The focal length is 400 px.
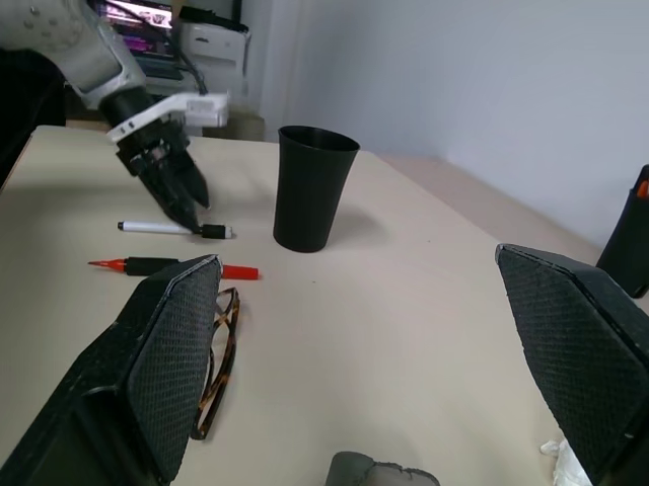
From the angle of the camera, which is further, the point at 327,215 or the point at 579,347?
the point at 327,215

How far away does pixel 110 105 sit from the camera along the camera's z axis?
36.3 centimetres

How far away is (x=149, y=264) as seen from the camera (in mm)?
334

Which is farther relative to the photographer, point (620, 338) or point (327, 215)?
point (327, 215)

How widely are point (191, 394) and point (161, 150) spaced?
0.344 meters

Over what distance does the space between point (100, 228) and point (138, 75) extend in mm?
152

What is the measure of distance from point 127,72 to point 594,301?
1.327 ft

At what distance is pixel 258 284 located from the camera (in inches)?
14.29

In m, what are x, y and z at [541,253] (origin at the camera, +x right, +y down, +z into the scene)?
(0.048, 0.002, 0.087)

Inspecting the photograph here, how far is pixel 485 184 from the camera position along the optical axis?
2.631ft

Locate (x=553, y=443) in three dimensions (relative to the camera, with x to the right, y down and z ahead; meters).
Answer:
(0.153, 0.133, 0.262)

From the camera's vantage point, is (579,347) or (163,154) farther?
(163,154)

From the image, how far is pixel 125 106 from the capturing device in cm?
36.4

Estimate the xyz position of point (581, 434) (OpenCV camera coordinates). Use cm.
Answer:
(4.6, 3.4, 7.0)

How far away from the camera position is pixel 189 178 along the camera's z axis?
1.349 feet

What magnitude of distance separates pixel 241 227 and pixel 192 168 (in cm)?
8.2

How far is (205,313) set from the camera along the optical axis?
8.9cm

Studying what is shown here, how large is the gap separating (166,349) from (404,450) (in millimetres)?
218

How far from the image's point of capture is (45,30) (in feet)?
1.025

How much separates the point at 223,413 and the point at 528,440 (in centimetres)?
20.3

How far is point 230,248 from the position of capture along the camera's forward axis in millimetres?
406
